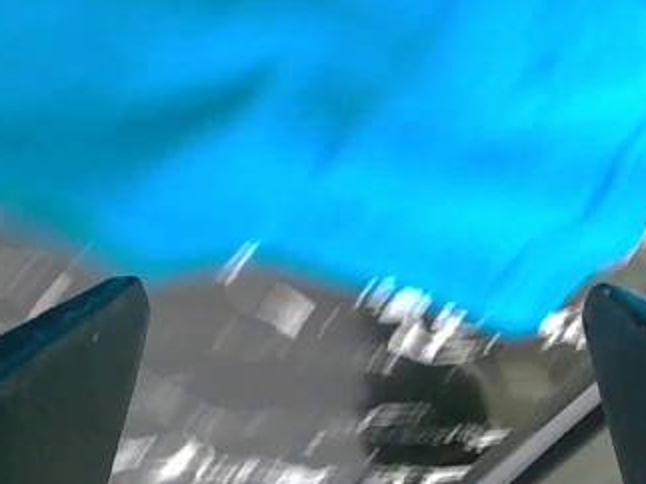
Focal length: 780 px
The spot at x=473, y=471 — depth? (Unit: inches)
That's 14.3 in.
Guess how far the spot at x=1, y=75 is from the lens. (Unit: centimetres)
About 16.8 cm from the camera.
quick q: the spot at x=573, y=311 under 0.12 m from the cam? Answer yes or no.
no
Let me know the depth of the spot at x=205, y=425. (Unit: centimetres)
Estimated at 30.4 cm.
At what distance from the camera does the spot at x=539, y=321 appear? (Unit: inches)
It's roughly 9.5 in from the lens.
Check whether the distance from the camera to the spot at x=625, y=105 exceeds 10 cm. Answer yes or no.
yes
